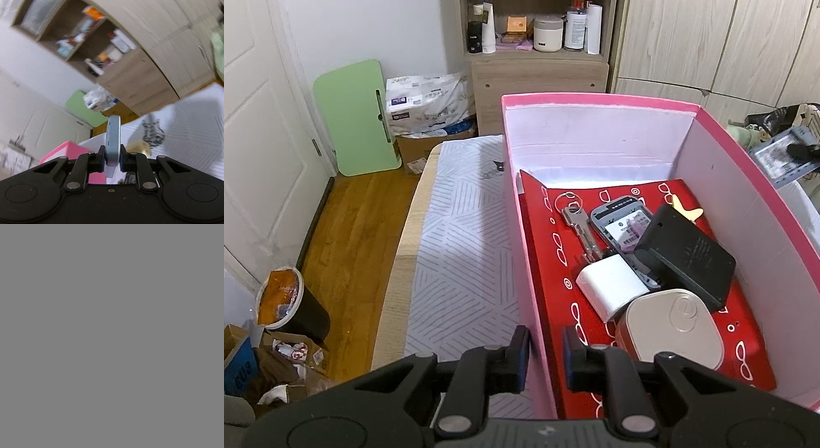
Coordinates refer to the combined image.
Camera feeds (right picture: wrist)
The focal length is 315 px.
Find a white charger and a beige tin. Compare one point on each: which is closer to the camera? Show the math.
White charger: at (612, 286), depth ≈ 24.1 cm
Beige tin: at (671, 329), depth ≈ 21.8 cm
Depths: 21.8 < 24.1
Closer to the camera: beige tin
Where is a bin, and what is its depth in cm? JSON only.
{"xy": [287, 303], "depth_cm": 74.0}
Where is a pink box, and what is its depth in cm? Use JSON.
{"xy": [760, 202], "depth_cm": 22.4}
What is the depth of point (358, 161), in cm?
139.1
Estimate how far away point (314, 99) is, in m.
1.05
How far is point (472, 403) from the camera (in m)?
0.07
